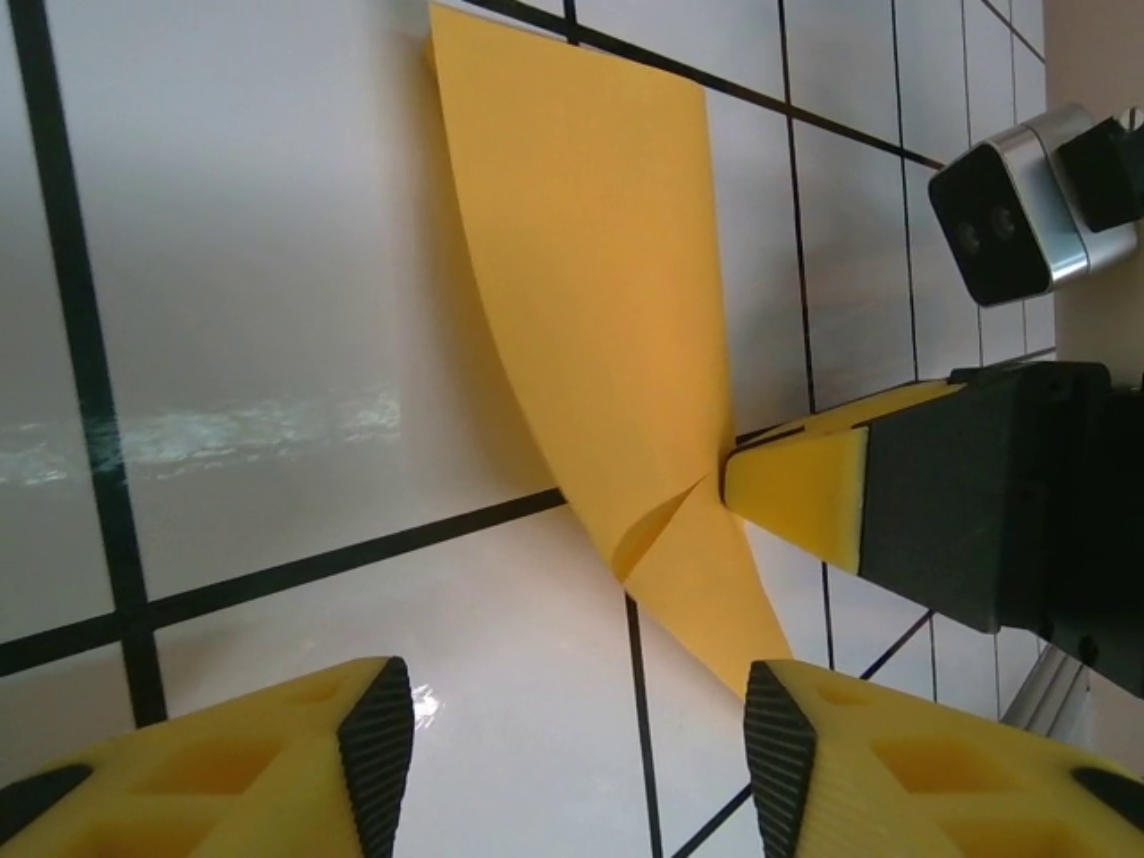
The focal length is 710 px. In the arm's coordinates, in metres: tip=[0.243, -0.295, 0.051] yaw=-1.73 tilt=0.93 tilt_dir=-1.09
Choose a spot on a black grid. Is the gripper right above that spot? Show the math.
Black grid: at (88, 358)
Where the gripper would land: (399, 636)
Offset right in the picture ≈ -0.048 m
Offset up in the picture ≈ 0.044 m
Picture right, in the arm's axes = (cos(yaw), sin(yaw)) = (cos(-1.73), sin(-1.73)) = (-0.159, -0.987)
Picture up, in the arm's axes = (-sin(yaw), cos(yaw)) = (0.987, -0.159)
Move = offset right · picture right + offset up · picture up = -0.048 · (-0.159, -0.987) + 0.044 · (0.987, -0.159) = (0.051, 0.040) m
New position = tip + move = (0.243, -0.295) + (0.051, 0.040) = (0.294, -0.255) m
Distance to move = √(0.051² + 0.040²) = 0.065 m
Lined up (within 0.02 m)? 0.065 ≥ 0.02, so no
